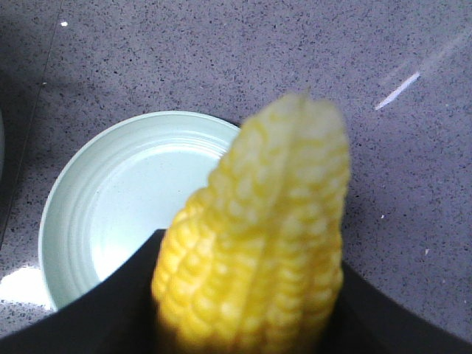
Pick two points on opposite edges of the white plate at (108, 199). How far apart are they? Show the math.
Actual size ~ 16.5 cm
Edge pixels: (39, 257), (210, 116)
Size in pixels = sqrt((210 - 39)**2 + (257 - 116)**2) = 222 px
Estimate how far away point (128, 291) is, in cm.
7.9
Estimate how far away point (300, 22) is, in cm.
35.0
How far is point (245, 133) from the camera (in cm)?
8.1
